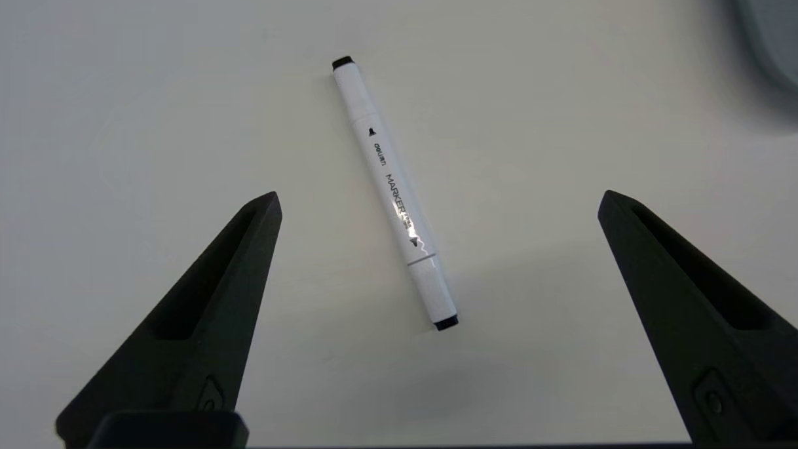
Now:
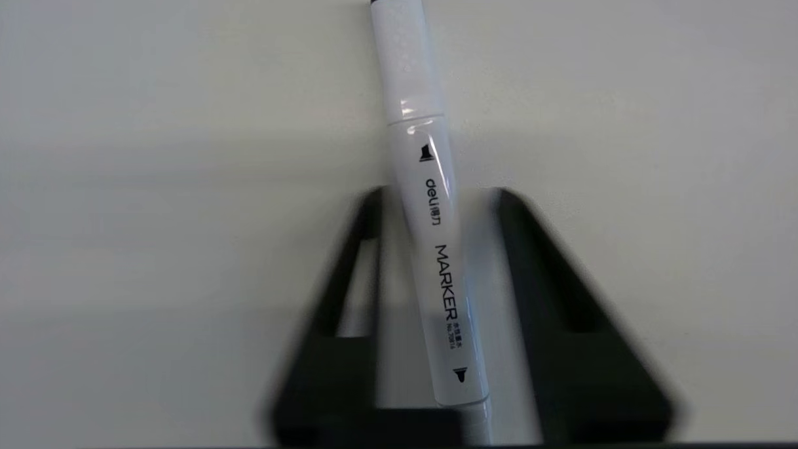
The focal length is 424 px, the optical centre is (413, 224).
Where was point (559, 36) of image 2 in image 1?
[431, 68]
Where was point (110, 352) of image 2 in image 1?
hidden
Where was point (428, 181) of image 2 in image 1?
[375, 145]
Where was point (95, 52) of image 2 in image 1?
[206, 128]
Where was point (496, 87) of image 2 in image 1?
[405, 99]
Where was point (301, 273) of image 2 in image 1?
[322, 216]
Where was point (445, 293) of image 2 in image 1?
[395, 199]
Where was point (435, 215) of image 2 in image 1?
[381, 161]
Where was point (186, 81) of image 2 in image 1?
[251, 132]
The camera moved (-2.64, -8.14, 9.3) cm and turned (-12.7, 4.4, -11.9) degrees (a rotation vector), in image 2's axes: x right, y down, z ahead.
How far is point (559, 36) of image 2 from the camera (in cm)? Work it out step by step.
In image 1: (431, 68)
Lens distortion: small
Without the rotation = (431, 68) rotated by (12.7, -4.4, 11.9) degrees = (445, -44)
Parallax in x = 445 - 559 = -114 px
Pixels from centre = 445 - 413 = 32 px
Depth = (focal length × move right - pixels from centre × move ahead) / parallax = (424 × (-2.64) - 32 × 9.3) / (-114) = (-1119.36 - 297.6) / (-114) = -1416.96 / (-114) = 12.4 cm
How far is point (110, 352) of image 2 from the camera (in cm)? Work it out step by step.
In image 1: hidden, so can't triangulate
Depth ≈ 13.1 cm
